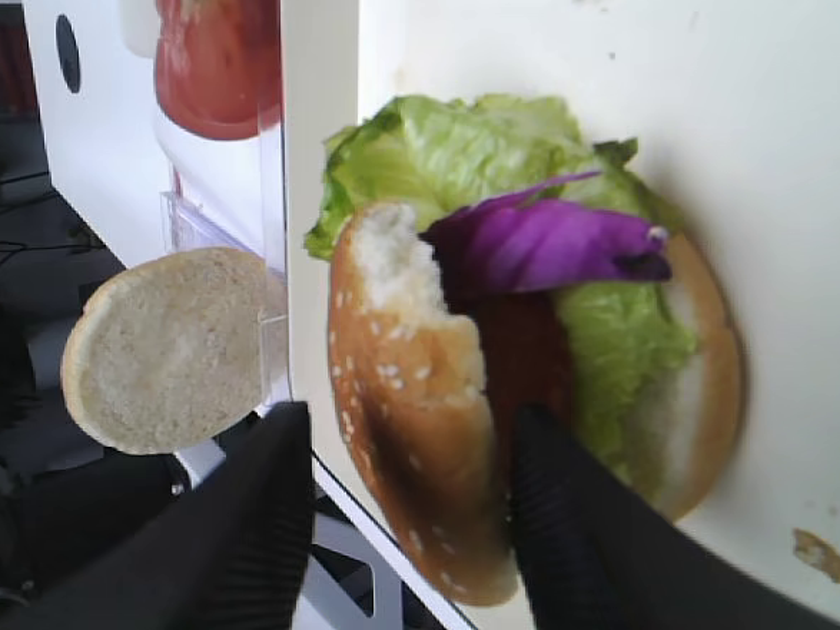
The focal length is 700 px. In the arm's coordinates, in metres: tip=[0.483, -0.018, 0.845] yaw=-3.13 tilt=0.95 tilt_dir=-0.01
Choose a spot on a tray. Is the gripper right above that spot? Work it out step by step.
Tray: pixel (719, 53)
Where the gripper would land: (583, 384)
Gap right in the picture ≈ 0.001 m
Gap up in the picture ≈ 0.064 m
Picture right, in the arm's axes = (cos(yaw), sin(yaw)) = (cos(-3.13), sin(-3.13)) = (-1.000, -0.012)
Picture up, in the arm's axes = (-sin(yaw), cos(yaw)) = (0.012, -1.000)
Move = gap right · picture right + gap up · picture up = 0.001 · (-1.000, -0.012) + 0.064 · (0.012, -1.000) = (0.000, -0.064) m
Target = tip + move = (0.483, -0.018) + (0.000, -0.064) = (0.483, -0.082) m
Distance to move = √(0.000² + (-0.064)²) = 0.064 m
Lined up (within 0.02 m)? 0.064 ≥ 0.02, so no
